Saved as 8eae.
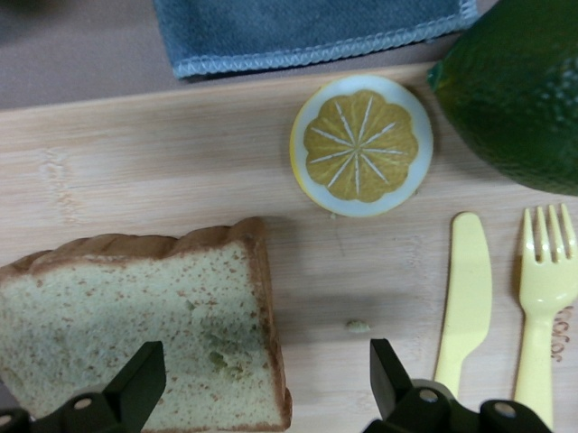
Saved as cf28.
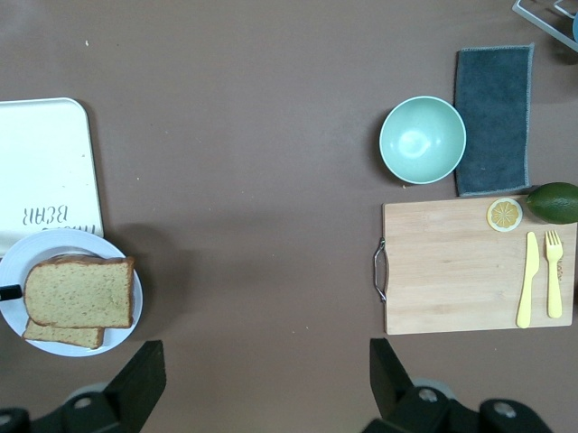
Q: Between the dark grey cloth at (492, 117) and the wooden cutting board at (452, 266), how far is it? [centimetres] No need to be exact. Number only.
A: 26
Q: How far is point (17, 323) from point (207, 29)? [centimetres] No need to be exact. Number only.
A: 61
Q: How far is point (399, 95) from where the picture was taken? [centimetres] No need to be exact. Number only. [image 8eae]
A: 14
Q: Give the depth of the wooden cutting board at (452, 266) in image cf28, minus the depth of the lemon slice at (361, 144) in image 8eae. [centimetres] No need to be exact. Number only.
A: 46
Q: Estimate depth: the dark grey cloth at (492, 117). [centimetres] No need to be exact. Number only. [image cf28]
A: 58
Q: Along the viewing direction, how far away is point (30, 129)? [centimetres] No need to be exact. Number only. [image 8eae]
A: 15
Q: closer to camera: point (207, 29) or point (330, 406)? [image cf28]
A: point (207, 29)
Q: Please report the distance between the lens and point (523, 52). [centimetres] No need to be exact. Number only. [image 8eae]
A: 9
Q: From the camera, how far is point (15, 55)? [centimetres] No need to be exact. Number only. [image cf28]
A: 58
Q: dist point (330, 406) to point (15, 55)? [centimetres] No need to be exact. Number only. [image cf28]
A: 83
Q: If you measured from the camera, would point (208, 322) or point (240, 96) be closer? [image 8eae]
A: point (240, 96)
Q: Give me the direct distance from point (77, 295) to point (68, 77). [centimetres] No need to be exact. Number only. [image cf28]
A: 36
